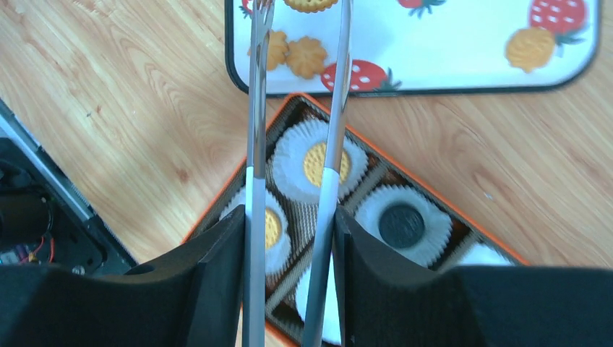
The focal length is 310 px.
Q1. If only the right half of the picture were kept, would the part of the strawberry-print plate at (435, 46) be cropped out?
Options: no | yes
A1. no

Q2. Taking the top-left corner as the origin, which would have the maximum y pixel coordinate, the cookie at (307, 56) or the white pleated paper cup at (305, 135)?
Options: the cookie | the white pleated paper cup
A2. the white pleated paper cup

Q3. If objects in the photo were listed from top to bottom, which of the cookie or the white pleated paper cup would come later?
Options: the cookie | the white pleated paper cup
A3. the white pleated paper cup

